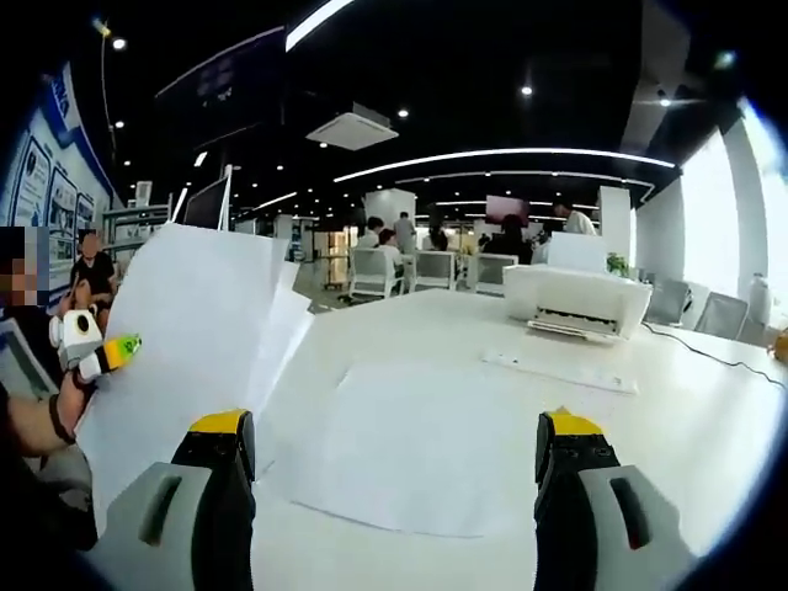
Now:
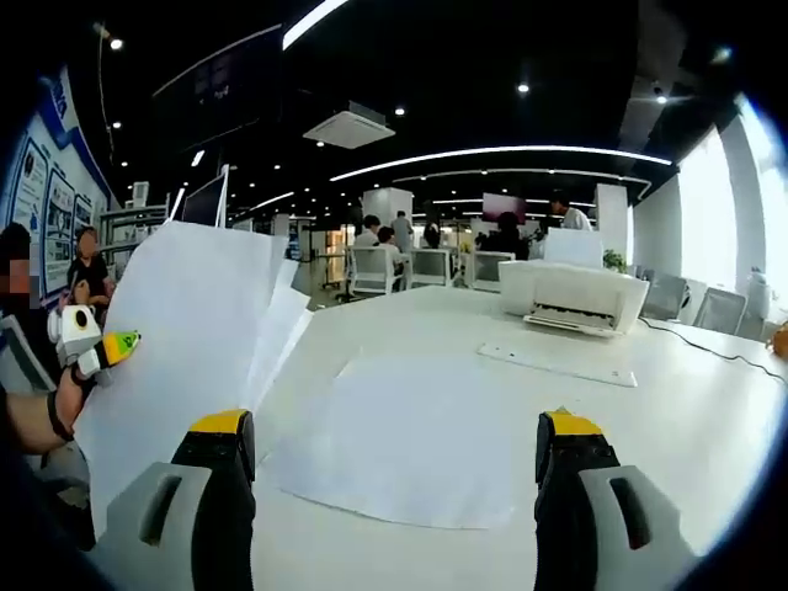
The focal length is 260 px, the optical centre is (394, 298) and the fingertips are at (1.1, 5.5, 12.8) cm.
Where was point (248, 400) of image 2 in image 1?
[249, 404]
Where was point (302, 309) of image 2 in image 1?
[303, 312]
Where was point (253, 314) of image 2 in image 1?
[253, 318]
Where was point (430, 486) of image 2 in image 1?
[432, 494]
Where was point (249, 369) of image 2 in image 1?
[250, 374]
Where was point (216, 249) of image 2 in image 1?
[217, 252]
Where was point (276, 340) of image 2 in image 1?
[278, 344]
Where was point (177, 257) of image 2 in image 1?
[179, 260]
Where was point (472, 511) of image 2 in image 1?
[474, 519]
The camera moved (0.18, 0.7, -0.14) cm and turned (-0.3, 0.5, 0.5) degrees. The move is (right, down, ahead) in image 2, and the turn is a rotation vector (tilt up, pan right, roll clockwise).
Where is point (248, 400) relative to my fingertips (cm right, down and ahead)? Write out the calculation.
Same point in image 1: (249, 404)
Lens distortion: too large to triangulate
Estimated depth ≈ 15.9 cm
Right of the camera ≈ -10.8 cm
Down from the camera ≈ 7.5 cm
From the fingertips = (right, down, depth) - fingertips = (-10.8, 7.5, 15.9) - (1.1, 5.5, 12.8) = (-11.9, 2.0, 3.1) cm
If I closed now, would that point be between the fingertips? no
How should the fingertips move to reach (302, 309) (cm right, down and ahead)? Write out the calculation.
Same point in image 1: (303, 312)
Lens distortion: small
Without the rotation = (303, 312) rotated by (0.3, -0.5, -0.5) degrees = (301, 311)
Shift in y = 311 - 309 = 2 px, too small to triangulate
Estimated depth ≈ 20.1 cm
Right of the camera ≈ -7.5 cm
Down from the camera ≈ 0.9 cm
From the fingertips = (right, down, depth) - fingertips = (-7.5, 0.9, 20.1) - (1.1, 5.5, 12.8) = (-8.6, -4.6, 7.3) cm
If I closed now, would that point be between the fingertips? no
